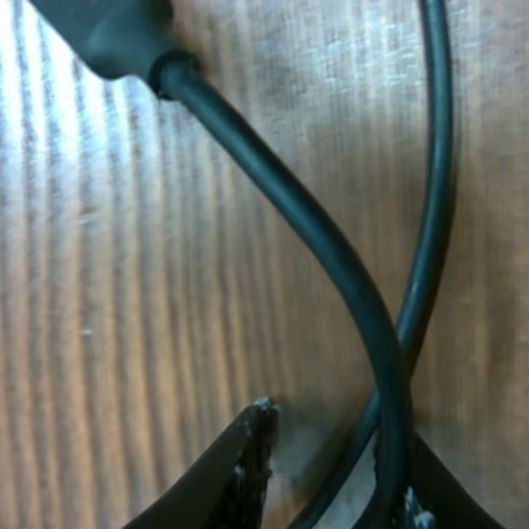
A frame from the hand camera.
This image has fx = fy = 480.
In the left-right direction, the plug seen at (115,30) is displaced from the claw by 3 centimeters left.
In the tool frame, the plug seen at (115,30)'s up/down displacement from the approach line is 7 centimeters up.
